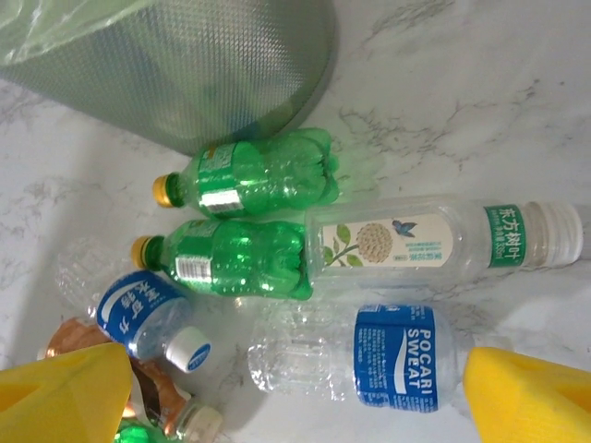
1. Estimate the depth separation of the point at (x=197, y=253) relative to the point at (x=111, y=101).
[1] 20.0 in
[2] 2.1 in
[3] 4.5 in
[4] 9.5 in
[2] 2.1 in
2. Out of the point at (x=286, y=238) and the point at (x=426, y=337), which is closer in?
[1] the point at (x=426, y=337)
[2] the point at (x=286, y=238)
[1] the point at (x=426, y=337)
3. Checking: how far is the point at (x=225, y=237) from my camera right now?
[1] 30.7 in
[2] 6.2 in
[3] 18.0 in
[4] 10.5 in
[4] 10.5 in
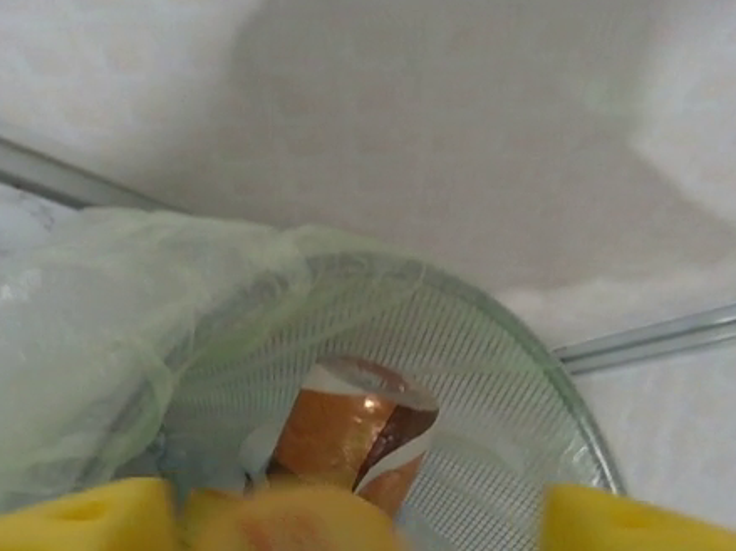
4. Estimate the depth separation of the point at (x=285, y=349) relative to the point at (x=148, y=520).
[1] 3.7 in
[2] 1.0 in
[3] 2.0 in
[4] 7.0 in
[4] 7.0 in
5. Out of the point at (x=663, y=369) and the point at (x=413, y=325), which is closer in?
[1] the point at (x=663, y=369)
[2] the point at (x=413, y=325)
[2] the point at (x=413, y=325)
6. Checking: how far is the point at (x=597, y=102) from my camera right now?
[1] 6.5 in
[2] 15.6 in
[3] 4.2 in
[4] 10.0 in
[2] 15.6 in
